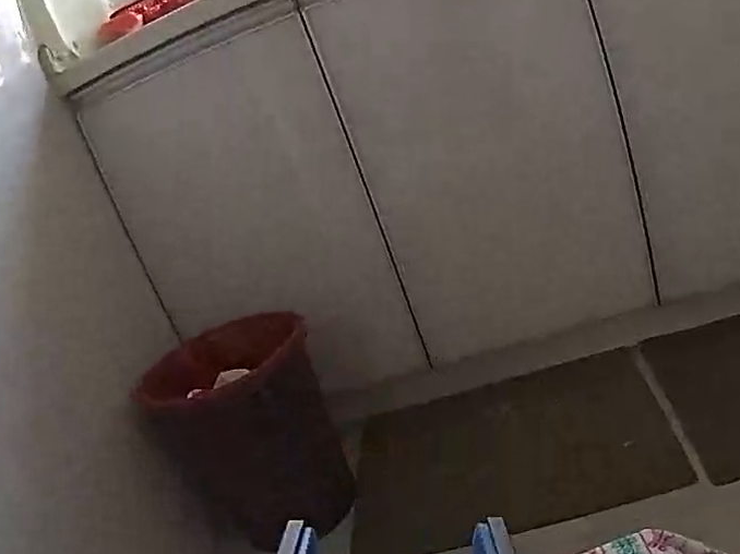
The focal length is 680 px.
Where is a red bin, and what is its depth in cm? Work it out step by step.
Location: (258, 441)
Edges: (179, 458), (328, 411)
Span in pixels = √((328 - 179)² + (458 - 411)²) = 156 px
Real span ≈ 22.7 cm
Distance = focal length · real span / span in pixels = 680 · 22.7 / 156 = 98.9 cm
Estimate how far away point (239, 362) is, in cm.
104.9
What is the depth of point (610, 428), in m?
0.983
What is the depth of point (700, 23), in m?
0.825
